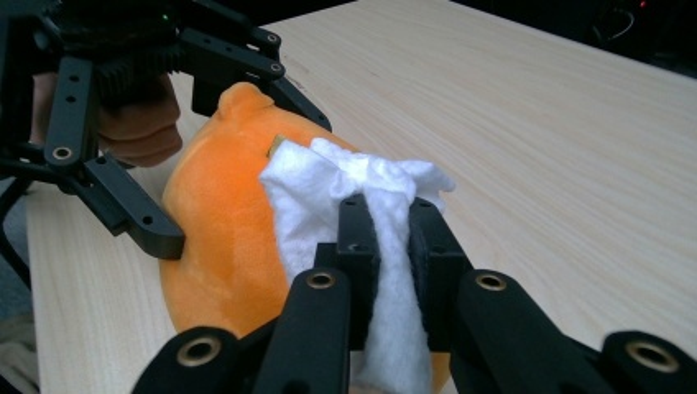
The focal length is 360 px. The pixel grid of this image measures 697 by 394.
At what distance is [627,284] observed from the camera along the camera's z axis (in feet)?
0.686

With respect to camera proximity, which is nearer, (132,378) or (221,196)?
(221,196)

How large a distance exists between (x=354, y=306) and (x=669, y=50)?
2.368m

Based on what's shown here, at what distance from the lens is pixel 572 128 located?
32.1cm

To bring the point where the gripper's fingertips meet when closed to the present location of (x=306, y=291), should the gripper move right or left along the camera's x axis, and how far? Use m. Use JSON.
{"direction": "left", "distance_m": 0.017}

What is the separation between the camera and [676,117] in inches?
12.88

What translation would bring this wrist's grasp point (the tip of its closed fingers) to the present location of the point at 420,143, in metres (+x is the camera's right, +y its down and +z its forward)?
(0.054, -0.053, 0.201)

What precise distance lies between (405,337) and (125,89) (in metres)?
0.181

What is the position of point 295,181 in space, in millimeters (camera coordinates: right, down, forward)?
(-15, -4, 103)

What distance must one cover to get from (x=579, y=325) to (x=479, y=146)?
0.529 ft

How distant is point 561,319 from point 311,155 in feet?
0.576

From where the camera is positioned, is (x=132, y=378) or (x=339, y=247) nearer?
(x=339, y=247)

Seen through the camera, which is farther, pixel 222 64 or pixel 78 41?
pixel 222 64

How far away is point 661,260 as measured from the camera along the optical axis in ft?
0.722

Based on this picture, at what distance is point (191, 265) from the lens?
11.7 centimetres

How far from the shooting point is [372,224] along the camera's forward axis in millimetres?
89

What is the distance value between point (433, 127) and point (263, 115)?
21.8 centimetres

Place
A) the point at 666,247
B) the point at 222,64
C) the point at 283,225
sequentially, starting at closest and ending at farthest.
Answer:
the point at 283,225 → the point at 222,64 → the point at 666,247

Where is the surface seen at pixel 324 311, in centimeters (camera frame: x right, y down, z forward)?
(-0.4, 2.0, 6.1)

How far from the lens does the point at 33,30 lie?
5.78 inches

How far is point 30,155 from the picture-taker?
145 mm

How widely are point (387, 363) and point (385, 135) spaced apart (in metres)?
0.268

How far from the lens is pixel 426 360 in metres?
0.076

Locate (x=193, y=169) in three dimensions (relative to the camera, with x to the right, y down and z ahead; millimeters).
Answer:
(-56, -10, 128)

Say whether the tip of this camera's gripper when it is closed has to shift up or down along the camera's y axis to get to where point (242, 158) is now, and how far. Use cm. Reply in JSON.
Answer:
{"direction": "up", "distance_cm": 2.0}

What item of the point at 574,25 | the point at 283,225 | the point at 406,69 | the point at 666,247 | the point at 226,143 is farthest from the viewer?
the point at 574,25

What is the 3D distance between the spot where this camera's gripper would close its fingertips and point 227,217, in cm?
4.7
